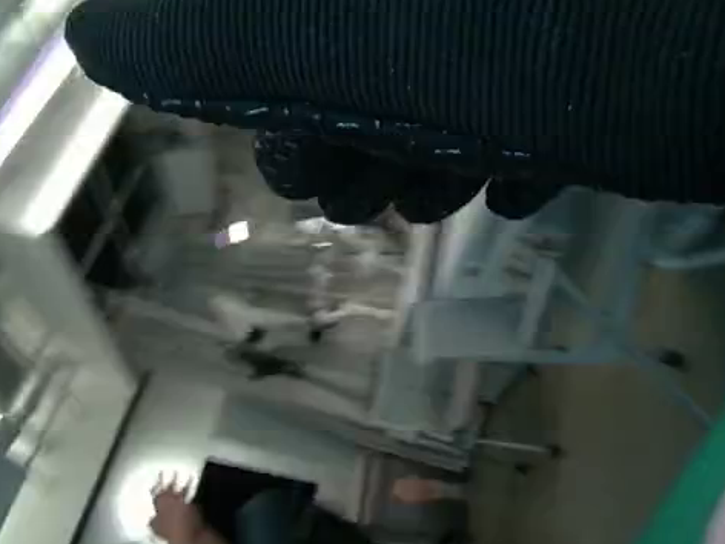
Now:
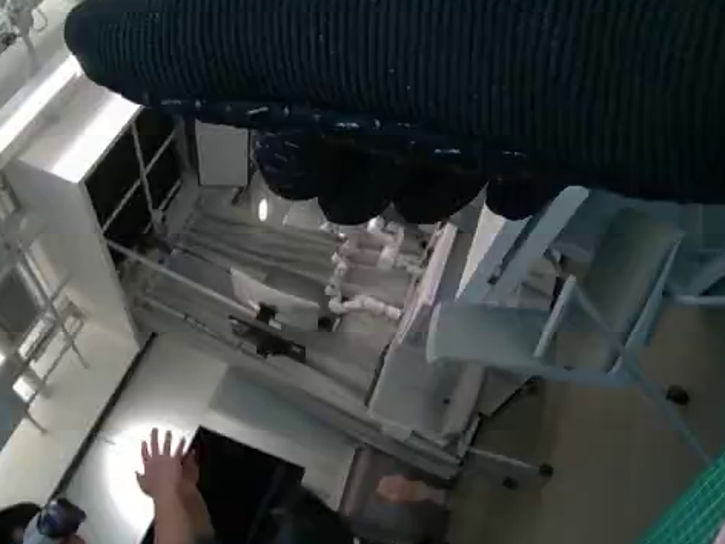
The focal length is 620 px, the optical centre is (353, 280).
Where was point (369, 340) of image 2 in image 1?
[363, 346]
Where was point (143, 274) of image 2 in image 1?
[128, 313]
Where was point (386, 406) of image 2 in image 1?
[388, 410]
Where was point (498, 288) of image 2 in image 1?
[482, 278]
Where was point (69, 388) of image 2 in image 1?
[68, 439]
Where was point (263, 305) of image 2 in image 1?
[252, 327]
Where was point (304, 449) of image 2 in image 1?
[314, 464]
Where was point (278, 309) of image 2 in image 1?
[268, 329]
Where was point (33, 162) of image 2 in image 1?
[0, 214]
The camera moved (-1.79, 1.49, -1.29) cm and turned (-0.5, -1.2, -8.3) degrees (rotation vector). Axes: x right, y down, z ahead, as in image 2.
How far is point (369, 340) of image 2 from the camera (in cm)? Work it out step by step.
Same point in image 1: (363, 346)
Lens distortion: small
Without the rotation = (363, 346) rotated by (0.5, 1.2, 8.3) degrees = (367, 342)
Shift in x = 367 − 369 = -2 px, too small to triangulate
Depth ≈ 446.8 cm
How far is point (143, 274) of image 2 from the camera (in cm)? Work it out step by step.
Same point in image 1: (128, 313)
Lens distortion: small
Without the rotation = (128, 313) rotated by (0.5, 1.2, 8.3) degrees = (141, 276)
Shift in x = 141 − 143 = -2 px, too small to triangulate
Depth ≈ 452.9 cm
